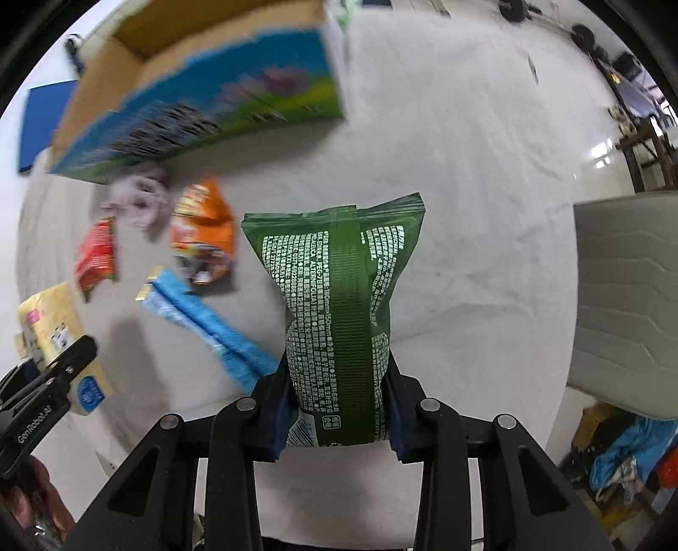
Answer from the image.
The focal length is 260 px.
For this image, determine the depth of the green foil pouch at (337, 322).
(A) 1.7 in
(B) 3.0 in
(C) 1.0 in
(B) 3.0 in
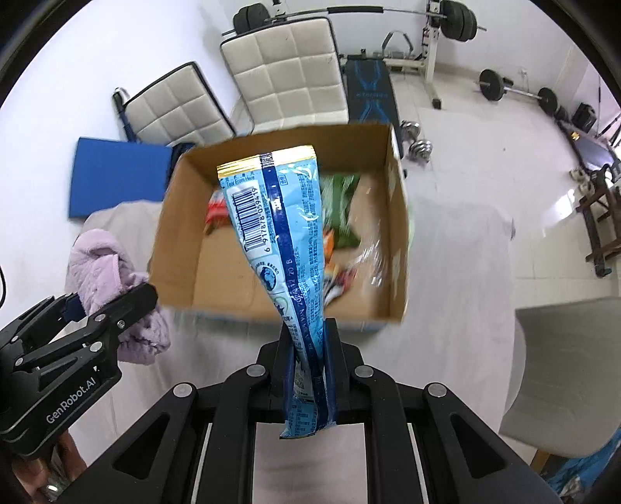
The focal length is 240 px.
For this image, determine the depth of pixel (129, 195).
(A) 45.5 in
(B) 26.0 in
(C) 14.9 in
(B) 26.0 in
